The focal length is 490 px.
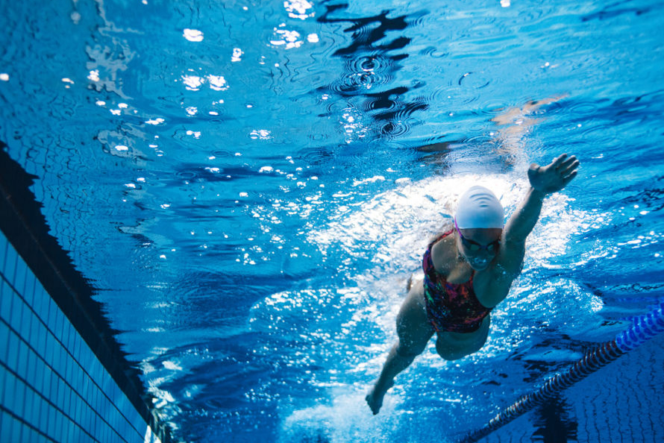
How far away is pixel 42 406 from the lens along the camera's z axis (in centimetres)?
583

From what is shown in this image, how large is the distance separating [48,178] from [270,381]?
8785mm

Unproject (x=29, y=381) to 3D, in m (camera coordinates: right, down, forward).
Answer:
(-3.34, 1.77, 5.50)

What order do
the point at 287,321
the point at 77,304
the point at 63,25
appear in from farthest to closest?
the point at 287,321, the point at 77,304, the point at 63,25

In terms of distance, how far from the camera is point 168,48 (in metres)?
4.09

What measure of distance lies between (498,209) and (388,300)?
503 cm

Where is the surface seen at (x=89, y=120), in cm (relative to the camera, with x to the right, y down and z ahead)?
(-229, -95, 468)

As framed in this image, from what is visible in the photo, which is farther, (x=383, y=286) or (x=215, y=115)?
(x=383, y=286)

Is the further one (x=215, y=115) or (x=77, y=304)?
(x=77, y=304)

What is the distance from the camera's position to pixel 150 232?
643cm

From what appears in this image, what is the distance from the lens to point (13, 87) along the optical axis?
13.8ft

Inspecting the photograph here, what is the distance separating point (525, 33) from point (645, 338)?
21.1 feet

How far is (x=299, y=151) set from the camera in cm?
543

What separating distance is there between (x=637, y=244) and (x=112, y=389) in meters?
9.63

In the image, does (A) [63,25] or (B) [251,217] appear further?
(B) [251,217]

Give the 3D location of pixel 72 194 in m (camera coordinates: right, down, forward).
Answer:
(-2.90, -0.31, 5.56)

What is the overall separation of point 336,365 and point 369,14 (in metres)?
9.49

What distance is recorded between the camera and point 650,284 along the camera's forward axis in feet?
28.0

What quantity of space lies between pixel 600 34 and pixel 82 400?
8.13m

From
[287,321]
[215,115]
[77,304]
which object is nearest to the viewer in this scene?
[215,115]

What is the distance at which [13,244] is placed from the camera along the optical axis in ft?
17.6

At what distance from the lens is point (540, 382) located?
13.6 metres

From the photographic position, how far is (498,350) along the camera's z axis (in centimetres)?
1107
